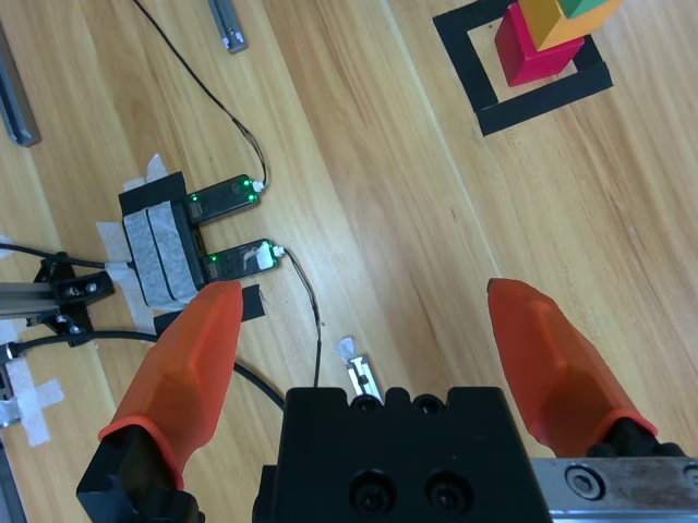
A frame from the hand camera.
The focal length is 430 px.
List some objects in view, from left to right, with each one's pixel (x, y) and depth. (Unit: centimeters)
small metal bracket: [226, 20], 32.6 cm
small metal bracket: [358, 367], 31.8 cm
red block: [521, 62], 28.8 cm
orange block: [546, 23], 25.5 cm
black tape square: [592, 76], 31.6 cm

